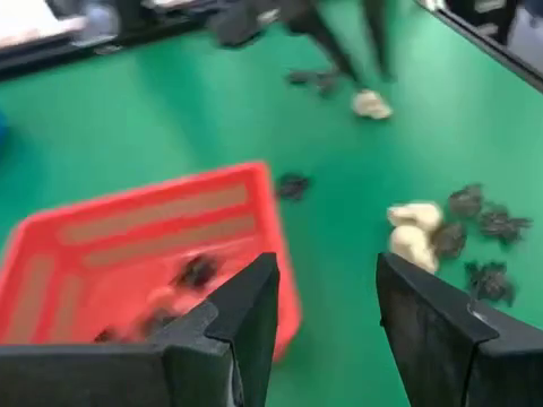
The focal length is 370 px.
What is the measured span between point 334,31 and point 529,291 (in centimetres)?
21.8

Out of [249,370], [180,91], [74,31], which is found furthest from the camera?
[74,31]

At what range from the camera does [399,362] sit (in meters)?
0.087

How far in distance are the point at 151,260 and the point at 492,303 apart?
0.216m

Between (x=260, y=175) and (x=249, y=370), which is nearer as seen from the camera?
(x=249, y=370)

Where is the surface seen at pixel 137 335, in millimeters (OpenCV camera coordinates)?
(-78, 77, 218)

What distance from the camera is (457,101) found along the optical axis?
0.326 meters

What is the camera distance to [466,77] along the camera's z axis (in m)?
0.346

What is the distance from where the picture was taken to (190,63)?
44.8cm

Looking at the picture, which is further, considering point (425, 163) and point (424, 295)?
point (425, 163)

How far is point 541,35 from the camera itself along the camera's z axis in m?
1.729

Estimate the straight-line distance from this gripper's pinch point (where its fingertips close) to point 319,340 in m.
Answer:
0.111

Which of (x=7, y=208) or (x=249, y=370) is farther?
(x=7, y=208)

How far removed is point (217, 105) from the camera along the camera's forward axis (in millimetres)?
379

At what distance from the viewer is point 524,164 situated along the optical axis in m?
0.265

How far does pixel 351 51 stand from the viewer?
0.410 meters

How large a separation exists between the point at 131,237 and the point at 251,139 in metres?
0.140

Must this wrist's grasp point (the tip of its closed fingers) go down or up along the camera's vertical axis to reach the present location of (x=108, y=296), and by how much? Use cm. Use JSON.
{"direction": "down", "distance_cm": 4.1}

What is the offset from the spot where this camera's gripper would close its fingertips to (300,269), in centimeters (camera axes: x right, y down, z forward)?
(0.2, 2.3, 12.8)

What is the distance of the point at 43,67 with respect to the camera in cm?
49.1

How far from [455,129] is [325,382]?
23.2 cm

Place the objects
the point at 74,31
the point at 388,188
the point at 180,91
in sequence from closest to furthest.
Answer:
1. the point at 388,188
2. the point at 180,91
3. the point at 74,31

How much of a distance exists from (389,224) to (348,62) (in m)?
0.131

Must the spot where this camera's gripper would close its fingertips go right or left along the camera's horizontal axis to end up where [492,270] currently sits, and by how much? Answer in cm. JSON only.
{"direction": "right", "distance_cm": 11.6}

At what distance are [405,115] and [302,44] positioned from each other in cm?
18.2

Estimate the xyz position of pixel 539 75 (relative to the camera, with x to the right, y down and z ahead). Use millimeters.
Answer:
(250, -120, 325)

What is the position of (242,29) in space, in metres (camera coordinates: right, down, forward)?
(-0.020, -0.125, 0.266)
